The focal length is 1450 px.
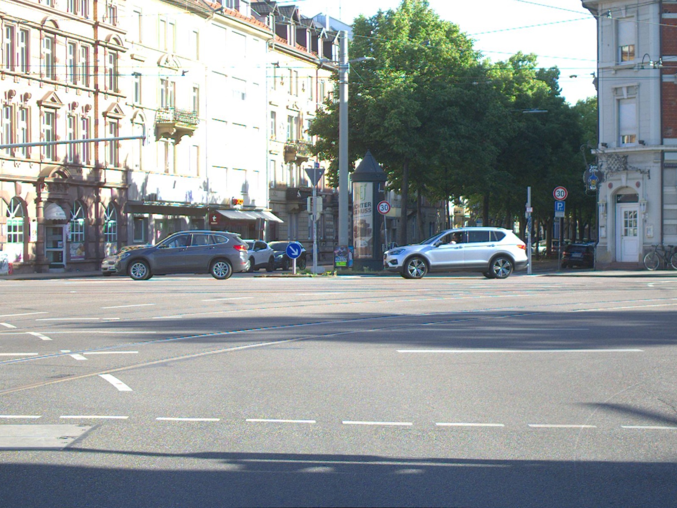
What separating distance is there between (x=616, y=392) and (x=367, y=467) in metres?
4.79

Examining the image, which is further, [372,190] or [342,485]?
[372,190]

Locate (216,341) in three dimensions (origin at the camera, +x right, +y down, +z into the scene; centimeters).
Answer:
(-154, 110, 1828)

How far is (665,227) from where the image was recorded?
189 ft

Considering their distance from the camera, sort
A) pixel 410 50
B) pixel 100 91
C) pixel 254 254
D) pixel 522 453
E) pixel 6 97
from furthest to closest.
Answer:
pixel 100 91
pixel 410 50
pixel 6 97
pixel 254 254
pixel 522 453

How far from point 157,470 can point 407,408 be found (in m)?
3.55

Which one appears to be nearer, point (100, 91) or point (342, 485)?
point (342, 485)

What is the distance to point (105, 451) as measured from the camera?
9316 millimetres

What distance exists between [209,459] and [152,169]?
69.6m

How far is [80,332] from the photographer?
19.3 meters

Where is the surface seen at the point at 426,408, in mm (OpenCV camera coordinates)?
(719, 1256, 11849)

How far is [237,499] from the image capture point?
316 inches

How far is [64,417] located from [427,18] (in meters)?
60.7

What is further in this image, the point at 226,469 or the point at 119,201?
the point at 119,201

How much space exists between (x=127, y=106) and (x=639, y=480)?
223 ft

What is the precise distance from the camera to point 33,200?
219 ft

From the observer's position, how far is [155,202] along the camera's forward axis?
76419 millimetres

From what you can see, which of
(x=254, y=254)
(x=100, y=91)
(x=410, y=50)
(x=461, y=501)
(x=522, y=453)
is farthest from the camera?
(x=100, y=91)

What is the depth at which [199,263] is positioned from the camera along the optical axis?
47.4m

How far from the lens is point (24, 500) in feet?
25.5

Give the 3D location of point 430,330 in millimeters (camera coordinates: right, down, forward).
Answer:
(1257, 1048, 19879)

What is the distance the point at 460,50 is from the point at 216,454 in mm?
59686

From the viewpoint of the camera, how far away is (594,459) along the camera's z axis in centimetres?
942
